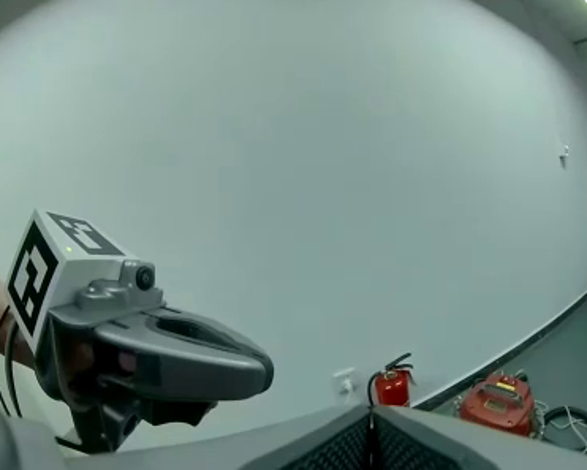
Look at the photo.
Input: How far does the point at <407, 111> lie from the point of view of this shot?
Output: About 0.817 metres
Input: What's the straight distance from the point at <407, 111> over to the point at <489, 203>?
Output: About 0.569 metres
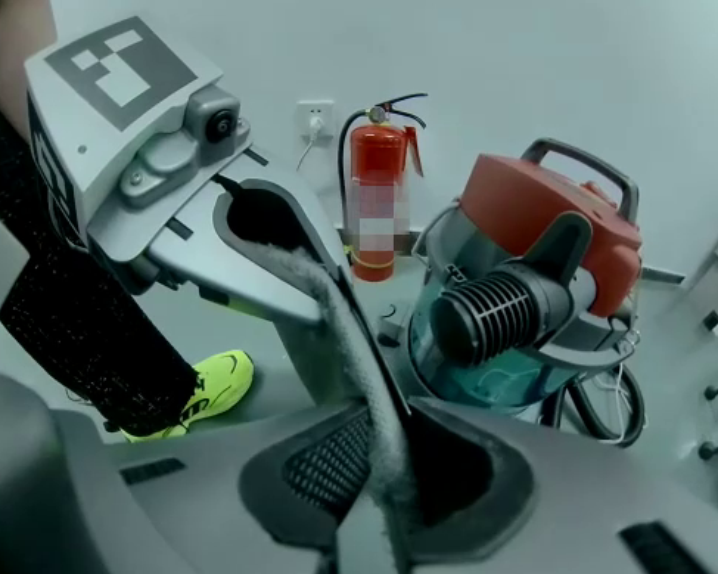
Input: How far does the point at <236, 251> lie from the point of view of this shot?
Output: About 0.103 metres
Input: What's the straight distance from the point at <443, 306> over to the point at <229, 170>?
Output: About 0.144 metres
